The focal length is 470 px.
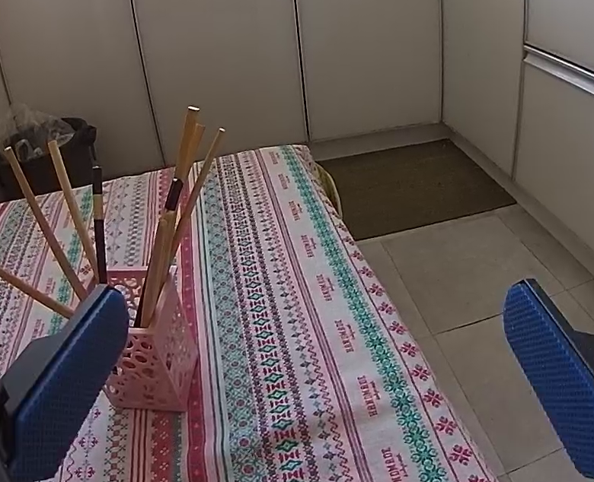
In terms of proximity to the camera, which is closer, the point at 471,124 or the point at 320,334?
the point at 320,334

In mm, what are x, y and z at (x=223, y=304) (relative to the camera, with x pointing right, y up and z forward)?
(-74, -65, 469)

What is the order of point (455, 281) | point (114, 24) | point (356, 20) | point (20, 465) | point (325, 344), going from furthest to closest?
point (356, 20) > point (114, 24) > point (455, 281) > point (325, 344) > point (20, 465)

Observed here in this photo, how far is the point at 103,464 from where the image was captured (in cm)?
32.3

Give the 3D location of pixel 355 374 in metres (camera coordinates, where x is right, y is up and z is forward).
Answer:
(0.047, -0.112, 0.378)

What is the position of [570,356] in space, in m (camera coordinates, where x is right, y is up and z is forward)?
(0.050, -0.024, 0.075)

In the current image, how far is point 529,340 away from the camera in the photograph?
92 millimetres

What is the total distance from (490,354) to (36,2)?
1.26 m

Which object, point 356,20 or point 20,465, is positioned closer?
point 20,465

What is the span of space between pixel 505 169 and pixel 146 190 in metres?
0.81

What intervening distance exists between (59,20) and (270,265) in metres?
0.91

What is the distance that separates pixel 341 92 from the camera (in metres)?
1.21

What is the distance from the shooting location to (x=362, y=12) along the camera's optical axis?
108.6 cm

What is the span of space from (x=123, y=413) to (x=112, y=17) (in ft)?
3.19

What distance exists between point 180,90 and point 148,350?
3.118 ft

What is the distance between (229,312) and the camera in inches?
18.14

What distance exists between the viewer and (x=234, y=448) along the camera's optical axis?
1.078 ft

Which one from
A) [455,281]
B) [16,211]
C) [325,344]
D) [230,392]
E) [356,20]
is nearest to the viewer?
[230,392]

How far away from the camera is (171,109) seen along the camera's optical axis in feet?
3.79

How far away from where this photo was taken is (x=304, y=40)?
3.640ft

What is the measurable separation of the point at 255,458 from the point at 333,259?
0.24 meters

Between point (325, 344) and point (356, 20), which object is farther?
point (356, 20)

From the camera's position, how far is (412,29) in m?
1.13
